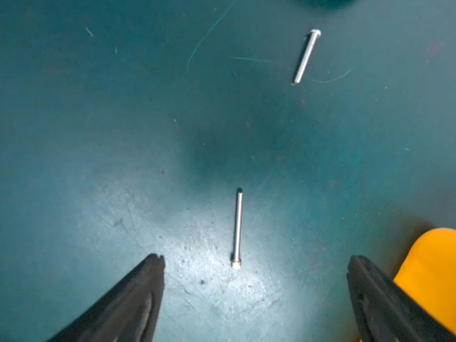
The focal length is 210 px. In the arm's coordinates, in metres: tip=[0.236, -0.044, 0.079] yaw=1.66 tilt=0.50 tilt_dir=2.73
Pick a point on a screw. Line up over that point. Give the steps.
Screw: pixel (314, 33)
Where the gripper would land: (235, 217)
Error right in the picture ≈ 0.067 m
Error up in the picture ≈ 0.138 m
Picture right, in the arm's axes = (cos(yaw), sin(yaw)) = (cos(1.66), sin(1.66)) = (-0.089, 0.996)
Picture up, in the arm's axes = (-sin(yaw), cos(yaw)) = (-0.996, -0.089)
Move = error right * picture right + error up * picture up = 0.067 * (-0.089, 0.996) + 0.138 * (-0.996, -0.089) = (-0.143, 0.054) m
Target = tip + move = (0.236, -0.044) + (-0.143, 0.054) = (0.093, 0.010) m
Distance to move = sqrt((-0.143)^2 + 0.054^2) = 0.153 m
Lined up before the move (within 0.02 m)? 0.153 >= 0.02, so no
